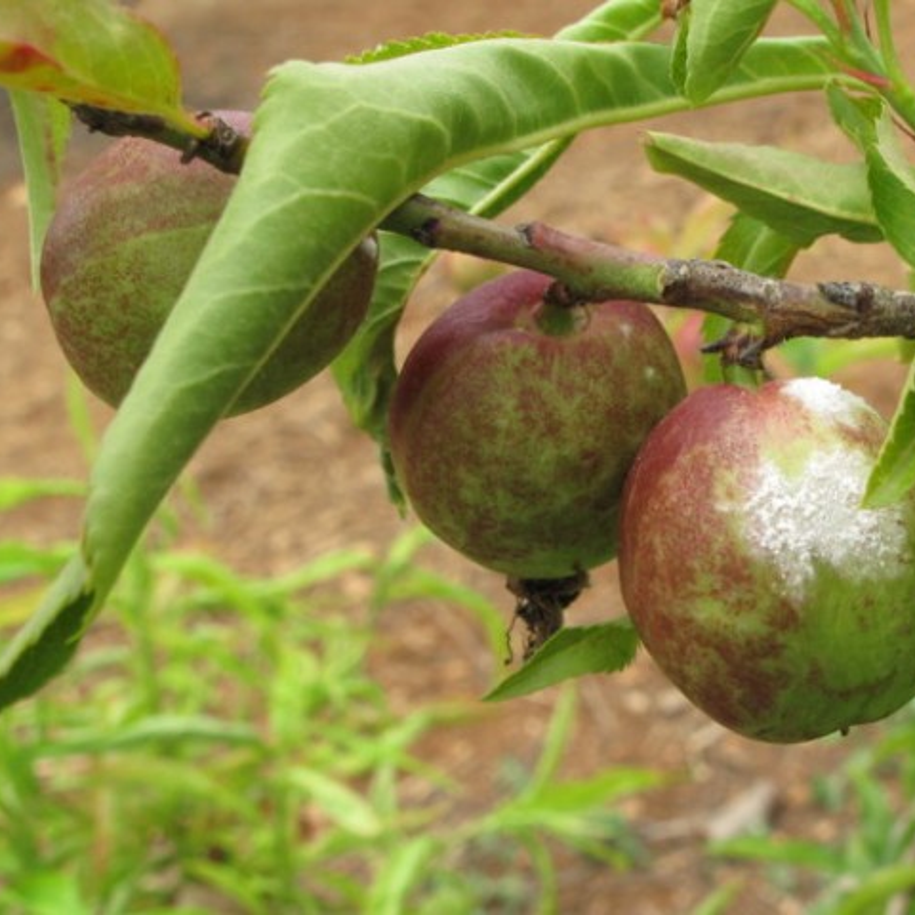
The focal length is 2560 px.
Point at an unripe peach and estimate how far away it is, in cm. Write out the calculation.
Position in the image: (782, 563)
Opposite edges: (691, 395), (874, 719)
Apparent span = √((874 − 691)² + (719 − 395)²) = 372 px
True span ≈ 4.3 cm
Depth = focal length × true span / apparent span = 2560 × 4.3 / 372 = 29.6 cm
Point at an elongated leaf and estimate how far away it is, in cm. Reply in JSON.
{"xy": [305, 246], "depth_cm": 26.0}
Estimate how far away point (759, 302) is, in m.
0.301
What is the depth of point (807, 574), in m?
0.293
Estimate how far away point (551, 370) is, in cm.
31.3
